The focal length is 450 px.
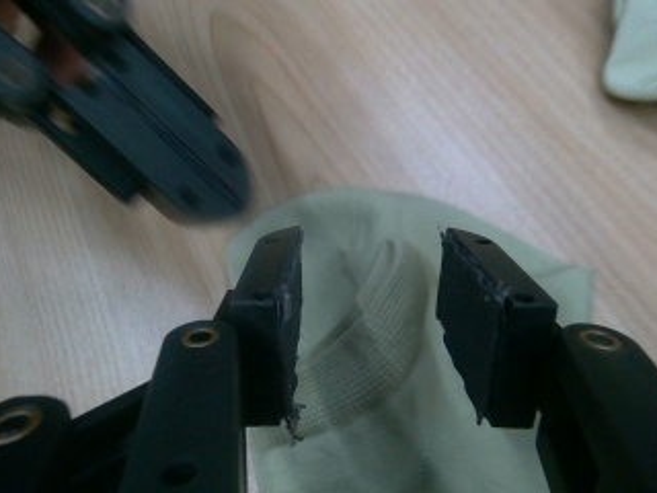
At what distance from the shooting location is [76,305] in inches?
5.44

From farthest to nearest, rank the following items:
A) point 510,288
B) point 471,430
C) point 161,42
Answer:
point 161,42
point 471,430
point 510,288

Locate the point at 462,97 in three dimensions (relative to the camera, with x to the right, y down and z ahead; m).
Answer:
(0.048, -0.054, 0.160)

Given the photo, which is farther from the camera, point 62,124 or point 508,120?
point 508,120

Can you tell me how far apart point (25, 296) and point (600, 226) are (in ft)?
0.60

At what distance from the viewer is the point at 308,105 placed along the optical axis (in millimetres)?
162

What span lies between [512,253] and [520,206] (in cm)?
1.7

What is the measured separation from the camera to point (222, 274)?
13.9 cm

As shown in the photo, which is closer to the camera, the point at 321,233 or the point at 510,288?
the point at 510,288

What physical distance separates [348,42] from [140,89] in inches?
4.31

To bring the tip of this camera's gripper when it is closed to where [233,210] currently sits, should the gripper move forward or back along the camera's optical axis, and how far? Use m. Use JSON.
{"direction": "back", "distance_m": 0.020}

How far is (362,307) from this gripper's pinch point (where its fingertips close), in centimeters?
1.0

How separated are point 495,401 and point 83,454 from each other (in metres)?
0.06

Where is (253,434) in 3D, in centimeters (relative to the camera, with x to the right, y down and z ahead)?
(-1.8, 4.4, 10.5)

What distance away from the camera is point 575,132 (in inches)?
6.00

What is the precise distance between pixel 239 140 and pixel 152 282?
57 millimetres

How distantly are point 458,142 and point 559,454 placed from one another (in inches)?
4.37

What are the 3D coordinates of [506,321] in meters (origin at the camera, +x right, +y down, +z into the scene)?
(0.028, 0.012, 0.070)

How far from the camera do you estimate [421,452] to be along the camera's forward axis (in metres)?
0.10

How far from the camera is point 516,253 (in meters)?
0.14

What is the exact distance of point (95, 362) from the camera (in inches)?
5.17

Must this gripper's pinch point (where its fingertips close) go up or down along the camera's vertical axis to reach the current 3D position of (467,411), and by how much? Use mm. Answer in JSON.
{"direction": "down", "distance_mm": 30}

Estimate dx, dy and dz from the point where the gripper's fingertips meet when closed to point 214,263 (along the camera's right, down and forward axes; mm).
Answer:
(-45, -1, 29)

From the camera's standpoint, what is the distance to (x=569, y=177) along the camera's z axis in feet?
0.48

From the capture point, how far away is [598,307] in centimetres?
13.0

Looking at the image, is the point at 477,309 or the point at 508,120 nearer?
the point at 477,309

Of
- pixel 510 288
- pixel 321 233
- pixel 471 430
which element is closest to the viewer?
pixel 510 288
